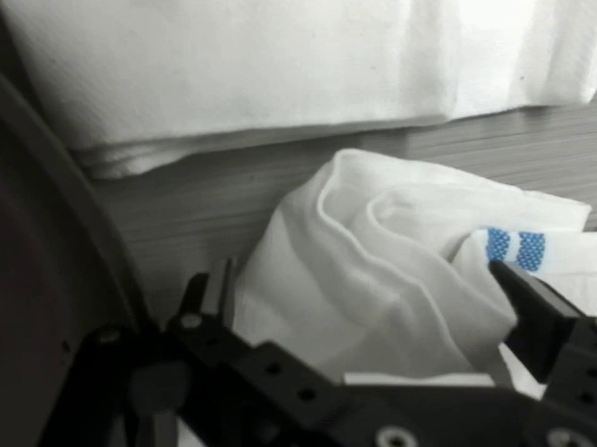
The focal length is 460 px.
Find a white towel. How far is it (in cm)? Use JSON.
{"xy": [178, 78], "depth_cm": 13.5}
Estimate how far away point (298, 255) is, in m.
0.163
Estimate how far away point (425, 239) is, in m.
0.165
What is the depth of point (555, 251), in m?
0.172
